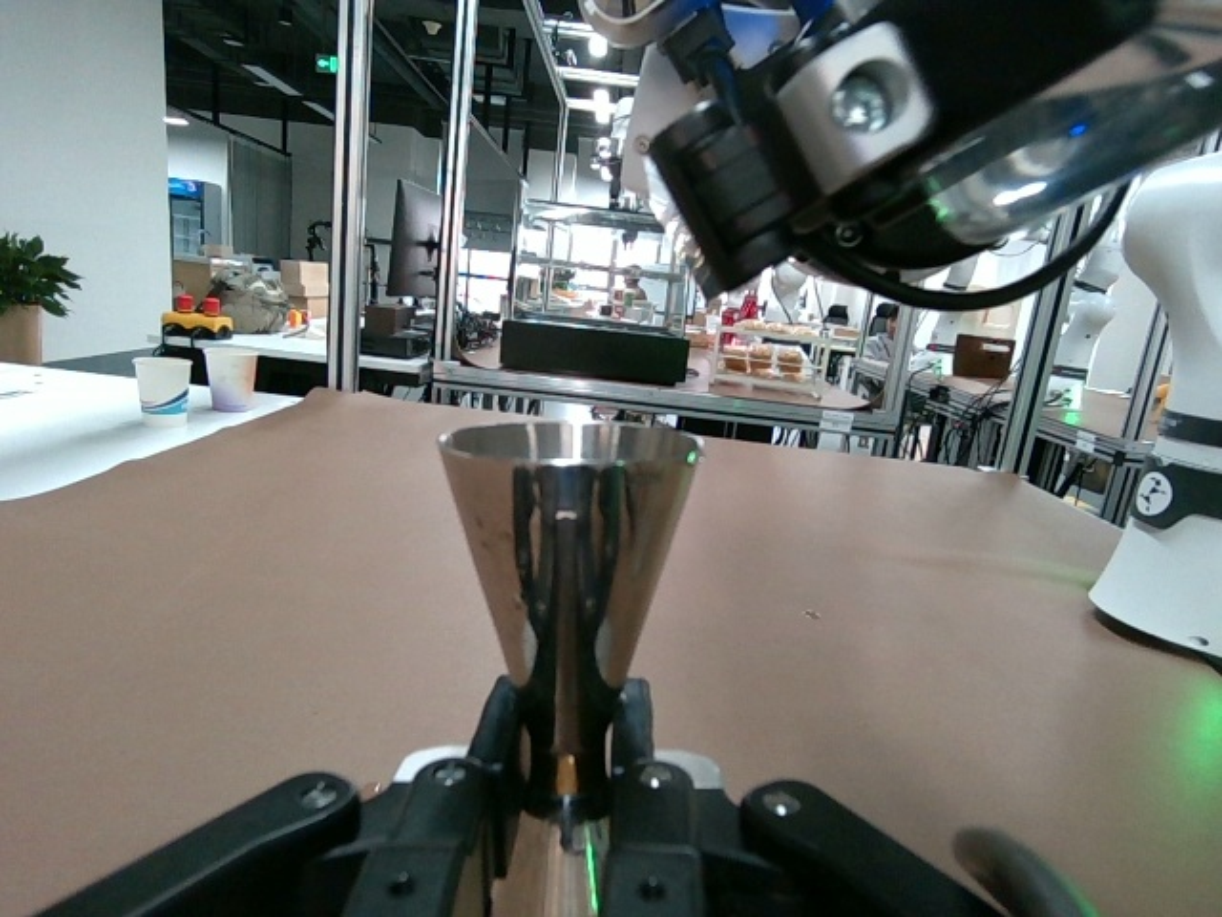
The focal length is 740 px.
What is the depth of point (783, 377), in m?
2.13
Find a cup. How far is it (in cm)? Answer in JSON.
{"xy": [163, 377], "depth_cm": 97.1}
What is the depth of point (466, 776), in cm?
11.9
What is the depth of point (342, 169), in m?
1.16
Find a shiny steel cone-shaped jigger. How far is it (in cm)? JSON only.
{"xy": [569, 507], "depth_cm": 11.5}
